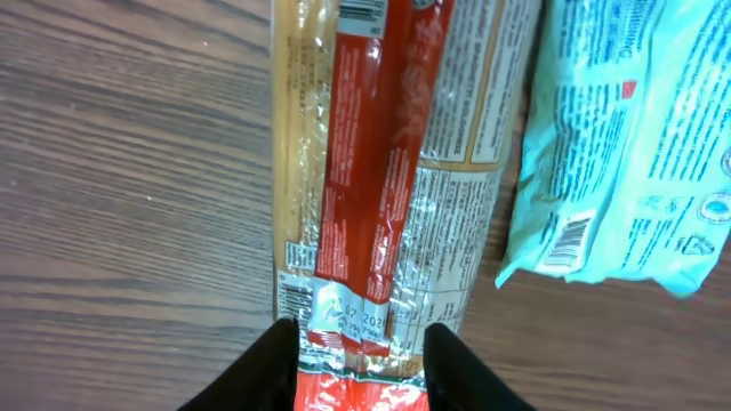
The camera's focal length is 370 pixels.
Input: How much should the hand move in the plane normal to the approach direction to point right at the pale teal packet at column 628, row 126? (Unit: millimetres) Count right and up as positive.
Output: [+86, +45]
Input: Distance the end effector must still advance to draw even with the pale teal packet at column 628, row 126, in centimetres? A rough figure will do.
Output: 5
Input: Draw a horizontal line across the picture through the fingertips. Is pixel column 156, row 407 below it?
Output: yes
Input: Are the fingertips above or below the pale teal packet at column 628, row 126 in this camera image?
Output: below
